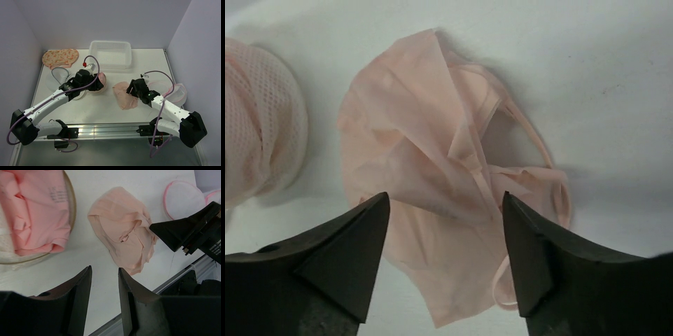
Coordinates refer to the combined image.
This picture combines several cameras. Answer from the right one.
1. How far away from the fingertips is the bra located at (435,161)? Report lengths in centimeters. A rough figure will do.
3 centimeters.
